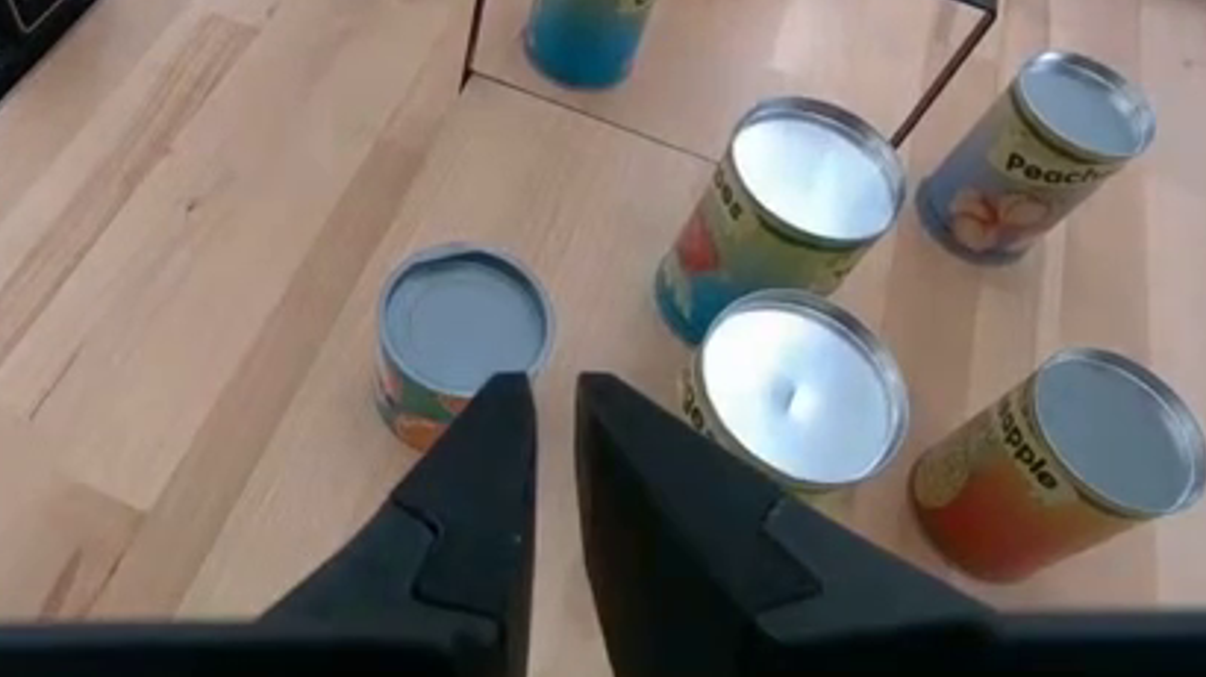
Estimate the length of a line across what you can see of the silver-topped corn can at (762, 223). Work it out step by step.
Physical size ≈ 5.9 cm
Edge pixels: (707, 193), (848, 271)
Size in the image = √((848 - 707)² + (271 - 193)²) = 161 px
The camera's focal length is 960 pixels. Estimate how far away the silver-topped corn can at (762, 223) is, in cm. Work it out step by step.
Distance = focal length · physical size / size in the image = 960 · 5.9 / 161 = 35.2 cm
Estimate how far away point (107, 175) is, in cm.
48.6
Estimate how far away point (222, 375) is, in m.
0.434
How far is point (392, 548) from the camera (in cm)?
6.6
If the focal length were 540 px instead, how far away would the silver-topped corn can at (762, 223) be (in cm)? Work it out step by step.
Distance = focal length · physical size / size in the image = 540 · 5.9 / 161 = 19.8 cm
